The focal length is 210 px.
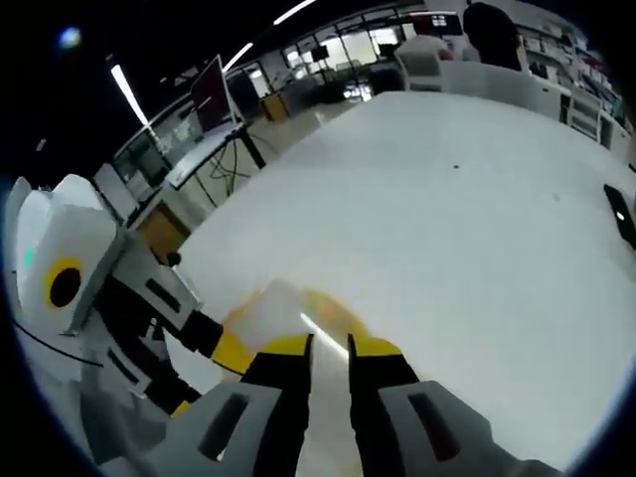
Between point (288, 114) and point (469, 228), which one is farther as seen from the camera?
point (288, 114)

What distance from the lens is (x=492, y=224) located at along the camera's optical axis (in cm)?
21.8

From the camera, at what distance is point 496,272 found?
7.09 inches

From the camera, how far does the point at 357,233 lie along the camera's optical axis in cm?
29.3

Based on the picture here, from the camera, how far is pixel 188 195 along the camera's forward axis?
175.3 centimetres

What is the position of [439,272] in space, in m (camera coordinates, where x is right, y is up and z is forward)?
(0.128, -0.035, 0.212)

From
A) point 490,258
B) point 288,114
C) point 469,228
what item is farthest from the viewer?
point 288,114

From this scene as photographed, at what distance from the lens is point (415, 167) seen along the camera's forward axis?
0.345m

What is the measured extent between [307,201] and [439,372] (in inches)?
13.31

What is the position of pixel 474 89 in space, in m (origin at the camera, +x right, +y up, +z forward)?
(0.615, 0.630, 0.533)

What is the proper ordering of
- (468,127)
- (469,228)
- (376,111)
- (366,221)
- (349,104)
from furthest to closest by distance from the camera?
(349,104) > (376,111) > (468,127) > (366,221) > (469,228)

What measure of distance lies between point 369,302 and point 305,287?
8.5 centimetres

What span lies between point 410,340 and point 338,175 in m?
0.330

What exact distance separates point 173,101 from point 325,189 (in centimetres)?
546.4

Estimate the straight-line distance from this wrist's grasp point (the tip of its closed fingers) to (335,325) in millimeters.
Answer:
100

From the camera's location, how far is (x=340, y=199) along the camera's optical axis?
35.4 centimetres

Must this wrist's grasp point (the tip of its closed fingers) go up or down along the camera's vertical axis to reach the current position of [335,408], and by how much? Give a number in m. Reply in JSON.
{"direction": "down", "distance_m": 0.106}

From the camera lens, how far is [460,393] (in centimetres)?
12.4

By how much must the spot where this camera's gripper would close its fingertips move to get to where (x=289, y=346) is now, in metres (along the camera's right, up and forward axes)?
(-0.028, 0.008, -0.042)

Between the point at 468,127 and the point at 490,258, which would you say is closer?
the point at 490,258

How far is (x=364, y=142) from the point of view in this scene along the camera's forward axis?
476 millimetres

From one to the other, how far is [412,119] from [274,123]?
4.732m

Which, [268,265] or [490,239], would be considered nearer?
[490,239]

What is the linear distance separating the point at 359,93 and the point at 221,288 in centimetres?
502.2

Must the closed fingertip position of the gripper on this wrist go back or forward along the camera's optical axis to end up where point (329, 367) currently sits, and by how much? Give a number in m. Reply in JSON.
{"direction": "forward", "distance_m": 0.060}

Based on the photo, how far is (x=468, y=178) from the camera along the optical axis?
11.20 inches

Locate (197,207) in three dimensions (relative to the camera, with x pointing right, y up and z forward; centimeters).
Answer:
(-133.6, 35.8, 187.3)
